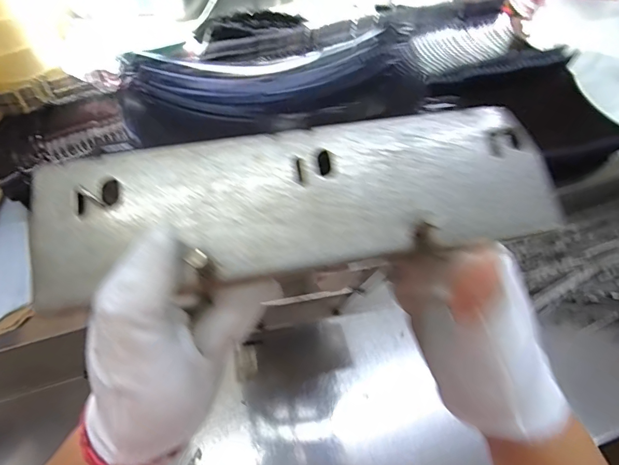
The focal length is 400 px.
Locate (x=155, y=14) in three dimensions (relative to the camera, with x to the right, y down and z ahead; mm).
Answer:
(-332, -470, 863)

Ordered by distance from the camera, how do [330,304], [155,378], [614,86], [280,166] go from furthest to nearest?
[614,86]
[330,304]
[280,166]
[155,378]

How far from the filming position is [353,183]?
16.6 cm

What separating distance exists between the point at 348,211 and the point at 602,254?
2.090ft

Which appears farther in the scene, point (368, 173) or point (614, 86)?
point (614, 86)

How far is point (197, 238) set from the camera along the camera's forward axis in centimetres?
15.4

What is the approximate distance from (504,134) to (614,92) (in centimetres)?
64.0

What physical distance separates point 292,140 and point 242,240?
48 mm

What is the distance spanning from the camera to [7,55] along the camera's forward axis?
0.611 metres

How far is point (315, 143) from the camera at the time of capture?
17.0 centimetres

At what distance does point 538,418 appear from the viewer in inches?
6.88

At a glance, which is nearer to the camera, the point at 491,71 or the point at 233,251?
the point at 233,251

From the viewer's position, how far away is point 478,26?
71.5 cm

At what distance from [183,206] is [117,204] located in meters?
0.025

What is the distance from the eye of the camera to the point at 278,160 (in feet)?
0.547

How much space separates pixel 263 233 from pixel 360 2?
856 millimetres

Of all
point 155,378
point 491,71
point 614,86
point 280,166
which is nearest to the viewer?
point 155,378

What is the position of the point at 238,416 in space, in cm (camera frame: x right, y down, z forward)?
(-9.6, 24.8, 53.8)

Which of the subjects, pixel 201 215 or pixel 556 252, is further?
pixel 556 252

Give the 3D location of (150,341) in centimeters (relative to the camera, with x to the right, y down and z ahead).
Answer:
(-5.6, 3.8, 14.0)

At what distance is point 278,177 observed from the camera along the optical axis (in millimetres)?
164

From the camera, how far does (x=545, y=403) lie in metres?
0.176

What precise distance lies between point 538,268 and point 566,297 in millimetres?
57
